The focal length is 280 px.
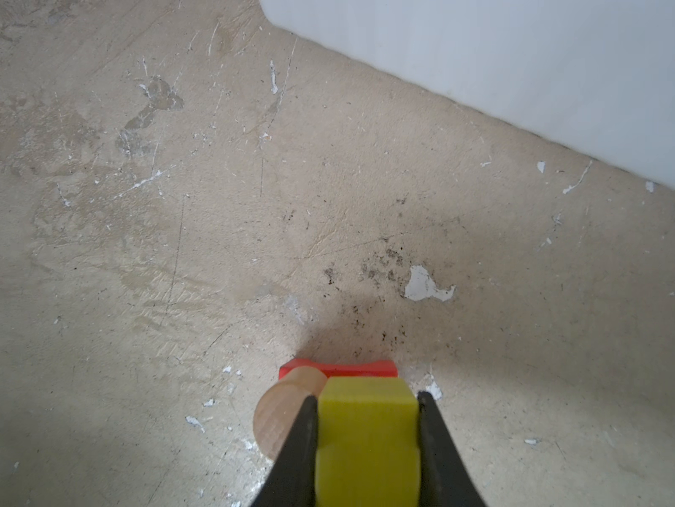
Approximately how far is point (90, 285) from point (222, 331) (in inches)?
3.61

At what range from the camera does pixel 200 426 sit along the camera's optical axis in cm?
17.5

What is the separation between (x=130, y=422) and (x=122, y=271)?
3.39 inches

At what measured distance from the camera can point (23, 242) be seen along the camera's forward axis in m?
0.207

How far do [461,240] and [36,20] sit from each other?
1.162 ft

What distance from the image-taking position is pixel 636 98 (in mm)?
124

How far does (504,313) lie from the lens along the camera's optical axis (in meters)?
0.167

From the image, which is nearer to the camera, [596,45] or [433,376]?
[596,45]

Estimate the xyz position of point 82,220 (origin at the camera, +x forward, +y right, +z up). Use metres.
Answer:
(0.205, -0.169, 0.021)

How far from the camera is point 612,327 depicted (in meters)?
0.159

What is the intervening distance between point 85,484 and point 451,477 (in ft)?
0.719

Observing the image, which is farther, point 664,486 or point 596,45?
point 664,486

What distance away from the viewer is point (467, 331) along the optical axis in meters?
0.168

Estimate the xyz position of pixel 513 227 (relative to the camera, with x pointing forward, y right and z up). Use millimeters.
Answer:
(175, 115, 16)

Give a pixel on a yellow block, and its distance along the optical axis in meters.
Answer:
(365, 439), 0.079 meters

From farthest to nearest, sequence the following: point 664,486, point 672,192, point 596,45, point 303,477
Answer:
point 672,192, point 664,486, point 596,45, point 303,477

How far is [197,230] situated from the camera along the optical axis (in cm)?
19.6

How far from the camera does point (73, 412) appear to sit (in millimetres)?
184
